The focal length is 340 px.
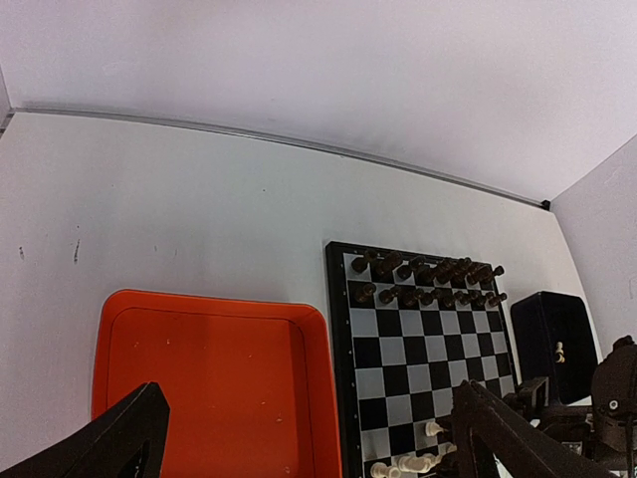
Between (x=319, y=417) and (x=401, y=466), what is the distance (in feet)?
0.340

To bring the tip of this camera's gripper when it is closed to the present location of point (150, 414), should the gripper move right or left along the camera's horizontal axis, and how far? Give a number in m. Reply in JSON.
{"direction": "left", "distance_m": 0.046}

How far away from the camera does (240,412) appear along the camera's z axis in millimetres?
268

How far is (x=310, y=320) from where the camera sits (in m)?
0.303

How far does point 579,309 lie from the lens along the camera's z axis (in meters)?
0.482

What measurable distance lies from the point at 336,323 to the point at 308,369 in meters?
0.057

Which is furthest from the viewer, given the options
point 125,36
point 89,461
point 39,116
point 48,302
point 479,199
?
point 479,199

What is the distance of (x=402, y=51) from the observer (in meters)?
0.371

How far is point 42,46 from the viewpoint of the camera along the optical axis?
0.898 feet

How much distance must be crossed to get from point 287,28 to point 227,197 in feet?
0.676

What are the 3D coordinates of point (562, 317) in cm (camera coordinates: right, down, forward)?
(48.8, 16.1, 51.1)

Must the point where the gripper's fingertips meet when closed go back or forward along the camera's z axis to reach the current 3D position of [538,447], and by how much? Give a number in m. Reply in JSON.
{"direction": "back", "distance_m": 0.041}

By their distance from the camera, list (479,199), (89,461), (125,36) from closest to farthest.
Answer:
(89,461) < (125,36) < (479,199)

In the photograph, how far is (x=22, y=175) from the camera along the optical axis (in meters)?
0.285

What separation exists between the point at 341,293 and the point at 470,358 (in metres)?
0.193

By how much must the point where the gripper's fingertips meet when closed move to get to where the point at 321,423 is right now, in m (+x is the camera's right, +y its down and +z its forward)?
(0.012, 0.115, 0.174)

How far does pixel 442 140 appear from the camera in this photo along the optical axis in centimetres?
52.5

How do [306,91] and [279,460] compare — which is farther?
[306,91]

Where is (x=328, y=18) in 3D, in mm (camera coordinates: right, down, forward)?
(23, -241, 327)

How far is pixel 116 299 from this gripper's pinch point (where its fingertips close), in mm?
207

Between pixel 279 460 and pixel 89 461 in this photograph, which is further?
pixel 279 460

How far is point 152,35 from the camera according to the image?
309 mm

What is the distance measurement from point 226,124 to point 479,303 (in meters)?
0.429

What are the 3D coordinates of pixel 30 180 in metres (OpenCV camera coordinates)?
(-0.312, -0.059, 0.288)

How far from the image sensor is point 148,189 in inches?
13.48

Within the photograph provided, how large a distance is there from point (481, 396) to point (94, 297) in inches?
12.27

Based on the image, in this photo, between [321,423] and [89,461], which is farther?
[321,423]
